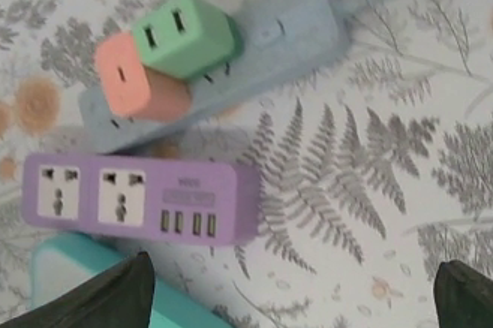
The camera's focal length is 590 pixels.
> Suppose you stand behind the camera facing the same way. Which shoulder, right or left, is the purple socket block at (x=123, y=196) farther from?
right
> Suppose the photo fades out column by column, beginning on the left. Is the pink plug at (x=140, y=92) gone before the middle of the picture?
yes
